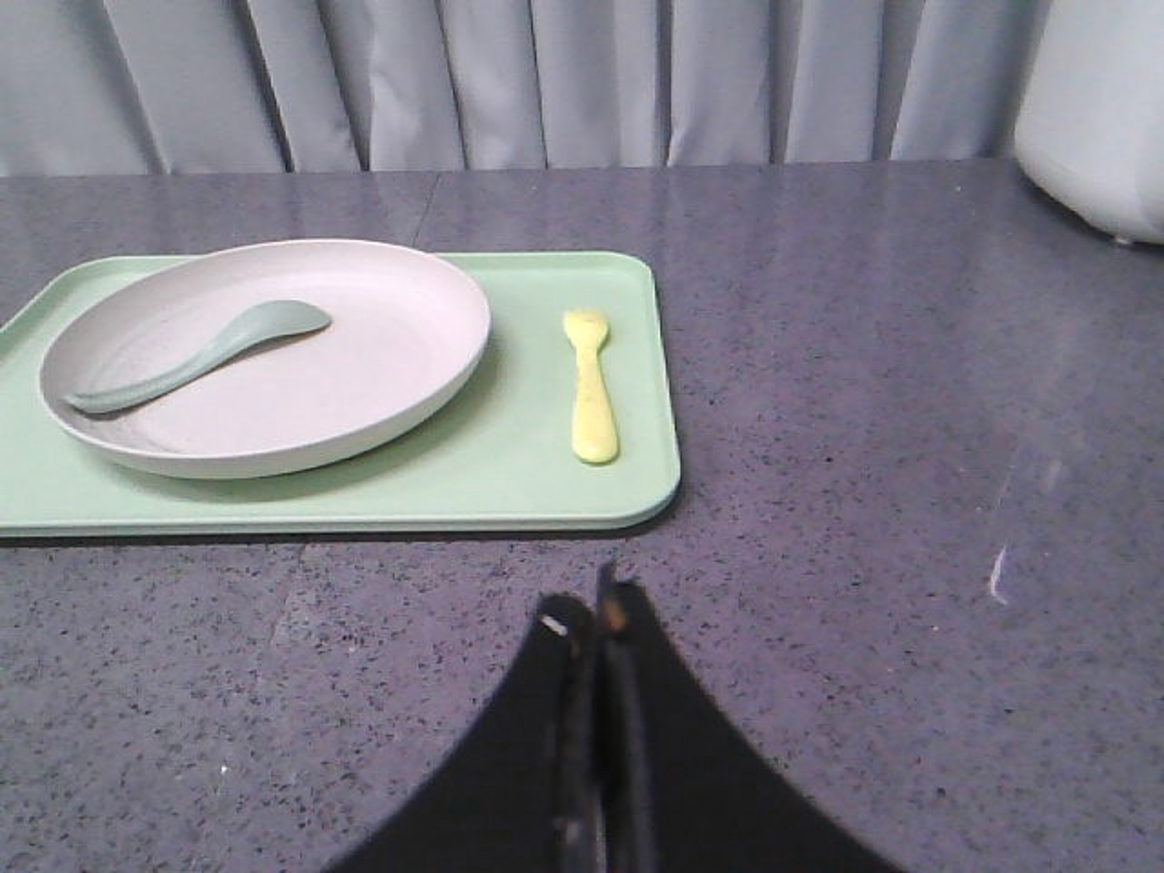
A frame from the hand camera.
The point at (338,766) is 0.000 m above the counter.
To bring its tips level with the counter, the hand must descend 0.168 m.
